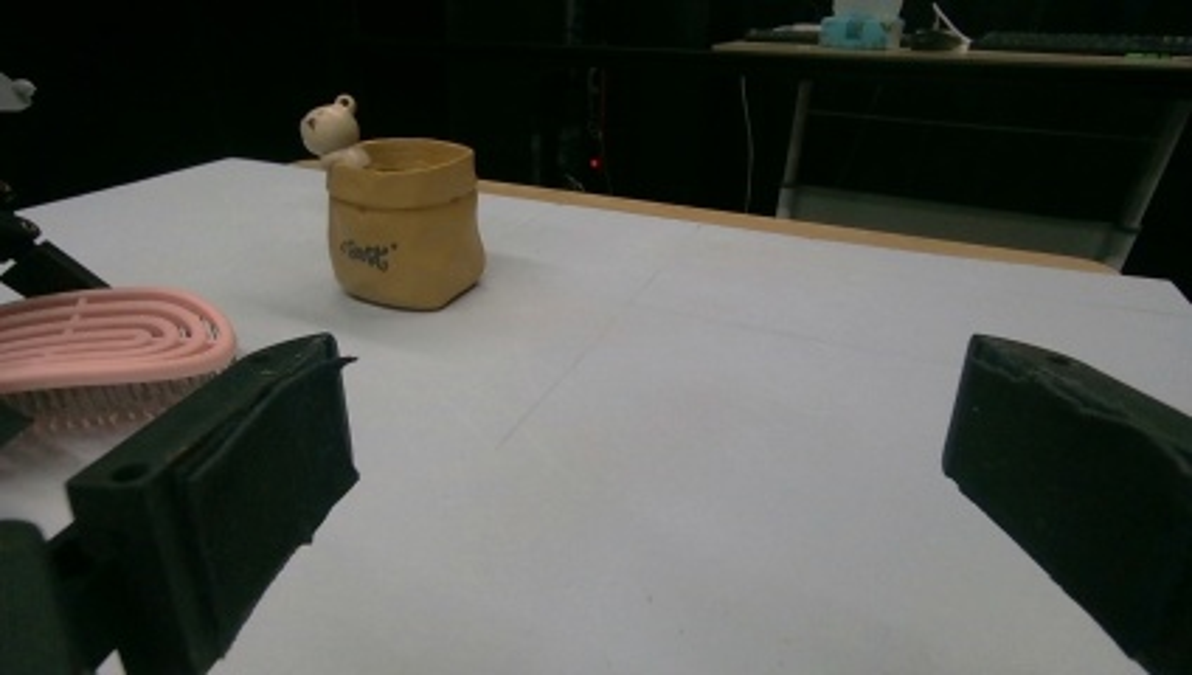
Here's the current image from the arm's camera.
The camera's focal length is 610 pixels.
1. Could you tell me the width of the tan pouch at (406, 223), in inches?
3.0
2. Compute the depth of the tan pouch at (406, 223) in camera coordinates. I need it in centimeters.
30.5
